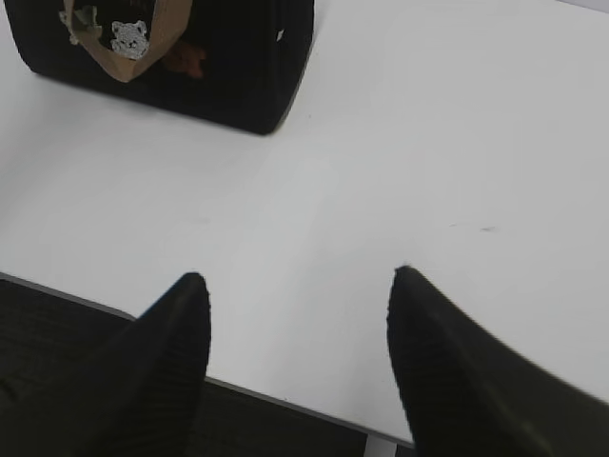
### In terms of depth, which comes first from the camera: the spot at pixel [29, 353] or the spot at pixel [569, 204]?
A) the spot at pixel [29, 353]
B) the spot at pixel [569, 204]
B) the spot at pixel [569, 204]

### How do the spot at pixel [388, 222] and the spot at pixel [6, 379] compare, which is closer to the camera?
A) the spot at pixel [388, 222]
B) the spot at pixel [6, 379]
A) the spot at pixel [388, 222]

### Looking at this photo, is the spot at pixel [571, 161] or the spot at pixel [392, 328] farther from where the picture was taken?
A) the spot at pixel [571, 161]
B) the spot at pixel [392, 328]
A) the spot at pixel [571, 161]

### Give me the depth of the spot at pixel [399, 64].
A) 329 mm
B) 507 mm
B) 507 mm

